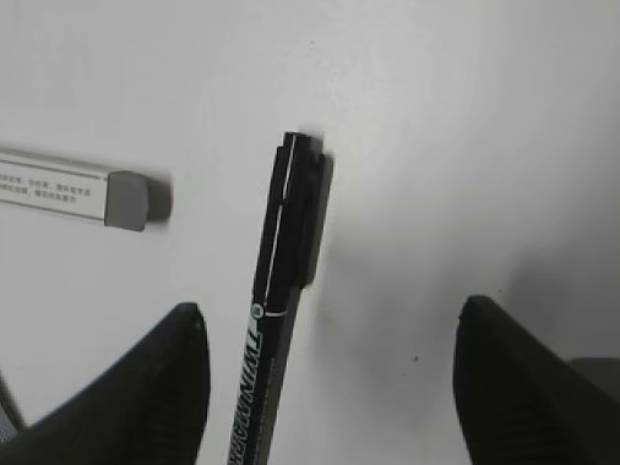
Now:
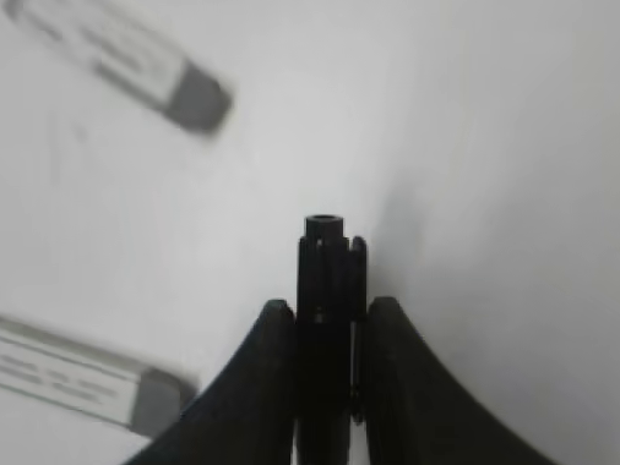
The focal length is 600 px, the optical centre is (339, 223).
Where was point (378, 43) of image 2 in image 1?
out of view
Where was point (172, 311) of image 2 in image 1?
[130, 116]
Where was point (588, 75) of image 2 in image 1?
out of view
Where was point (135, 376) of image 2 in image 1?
[105, 174]
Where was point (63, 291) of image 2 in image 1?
[36, 113]
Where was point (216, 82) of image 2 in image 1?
out of view
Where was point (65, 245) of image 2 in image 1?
[28, 68]
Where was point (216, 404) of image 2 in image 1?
on the gripper
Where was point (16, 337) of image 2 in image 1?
[1, 155]
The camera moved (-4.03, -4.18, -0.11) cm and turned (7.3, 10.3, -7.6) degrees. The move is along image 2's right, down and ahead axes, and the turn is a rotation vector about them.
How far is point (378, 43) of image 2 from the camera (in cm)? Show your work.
In image 1: out of view, so can't triangulate
Depth by eye ~ 15.2 cm
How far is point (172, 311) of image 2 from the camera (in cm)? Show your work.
In image 1: (130, 116)
Lens distortion: small
Corrected for the turn = (130, 116) rotated by (-7.3, -10.3, 7.6) degrees = (17, 152)
Shift in y = 152 - 311 = -159 px
Pixels from centre = 152 - 223 = -71 px
Depth = (focal length * move down - pixels from centre * move ahead) / shift = (600 * (-4.18) - (-71) * (-0.11)) / (-159) = (-2508 - 7.81) / (-159) = -2515.81 / (-159) = 15.8 cm
